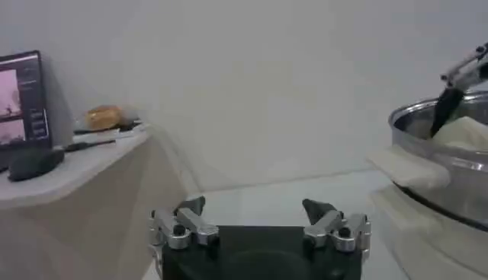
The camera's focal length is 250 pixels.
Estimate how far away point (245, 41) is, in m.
0.600
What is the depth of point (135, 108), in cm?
67.8
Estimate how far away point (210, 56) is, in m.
0.618
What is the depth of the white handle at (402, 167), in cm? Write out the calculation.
Physical span ≈ 7.9 cm
Edge pixels: (374, 154), (444, 186)
Apparent span = √((444 − 374)² + (186 − 154)²) = 77 px
Distance from the camera = focal length × physical span ÷ apparent span = 250 × 7.9 ÷ 77 = 25.6 cm
